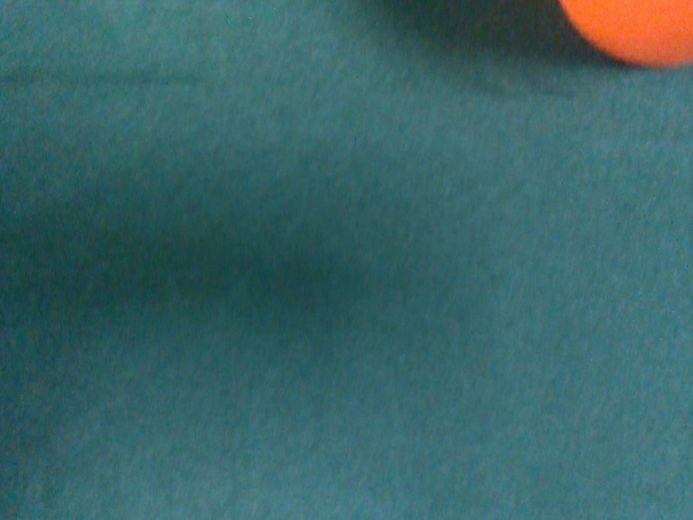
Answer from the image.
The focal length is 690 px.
Question: Along the viewing direction, how far away is point (571, 88) (inches)? Digits only.
Answer: 8

Question: Could you tell me how far apart point (433, 304) and point (374, 233) really are (inches)? Digits only.
Answer: 1

Question: I want to know how far point (266, 465) is from point (622, 141). I need it in inches. Digits only.
Answer: 5

Question: Judging from the image, how far is point (528, 371) from point (571, 88) (inches)? Digits only.
Answer: 3

Question: Estimate the camera's range to point (622, 141). I need it in inches. Digits only.
Answer: 8

Question: Can you tell how far point (528, 371) is from the camera (inches)? Digits only.
Answer: 8

Question: Depth of point (266, 465) from the viewer (inches)? Digits only.
Answer: 8

Question: What distance is point (374, 233) from the camera at (inches)? Digits only.
Answer: 8

